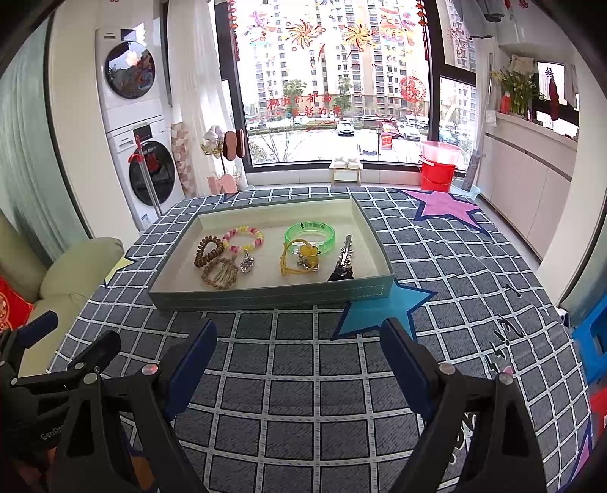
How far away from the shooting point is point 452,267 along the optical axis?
0.908ft

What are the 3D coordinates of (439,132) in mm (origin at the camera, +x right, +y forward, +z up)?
(1285, 1594, 1141)

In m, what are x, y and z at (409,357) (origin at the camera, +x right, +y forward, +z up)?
(0.044, 0.077, -0.038)

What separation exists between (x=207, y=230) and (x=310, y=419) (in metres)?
0.361

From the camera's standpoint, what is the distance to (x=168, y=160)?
1.561m

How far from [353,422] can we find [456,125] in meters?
2.388

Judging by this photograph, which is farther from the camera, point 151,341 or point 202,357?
point 151,341

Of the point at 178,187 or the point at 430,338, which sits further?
the point at 178,187

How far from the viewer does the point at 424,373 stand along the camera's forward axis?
6.6 centimetres

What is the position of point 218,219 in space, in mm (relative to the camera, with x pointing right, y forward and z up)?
(-145, 410, 73)

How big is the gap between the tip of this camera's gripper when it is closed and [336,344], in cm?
10.4

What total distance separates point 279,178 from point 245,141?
499 mm

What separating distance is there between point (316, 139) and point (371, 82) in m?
0.749

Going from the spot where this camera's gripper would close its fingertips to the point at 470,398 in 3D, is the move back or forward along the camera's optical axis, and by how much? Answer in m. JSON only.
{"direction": "back", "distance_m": 0.079}

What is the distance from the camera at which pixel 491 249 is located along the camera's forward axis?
0.297 metres

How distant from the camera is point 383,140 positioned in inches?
71.18

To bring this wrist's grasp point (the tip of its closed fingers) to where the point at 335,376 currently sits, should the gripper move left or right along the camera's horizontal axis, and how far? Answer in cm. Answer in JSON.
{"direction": "right", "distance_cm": 3.3}

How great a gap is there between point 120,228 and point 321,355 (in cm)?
117.9

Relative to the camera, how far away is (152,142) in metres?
1.330

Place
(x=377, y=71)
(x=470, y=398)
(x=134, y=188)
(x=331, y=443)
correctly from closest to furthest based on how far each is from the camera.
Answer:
(x=470, y=398)
(x=331, y=443)
(x=134, y=188)
(x=377, y=71)

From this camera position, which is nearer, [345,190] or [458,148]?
[345,190]

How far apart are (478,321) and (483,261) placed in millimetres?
127

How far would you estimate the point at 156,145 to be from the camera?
1.378m

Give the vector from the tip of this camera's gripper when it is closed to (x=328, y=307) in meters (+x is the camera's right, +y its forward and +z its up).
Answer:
(0.033, 0.124, -0.017)

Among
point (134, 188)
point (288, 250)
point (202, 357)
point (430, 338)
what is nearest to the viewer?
point (202, 357)

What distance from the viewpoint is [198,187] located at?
1927 mm

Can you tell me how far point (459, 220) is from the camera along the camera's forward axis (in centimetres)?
37.5
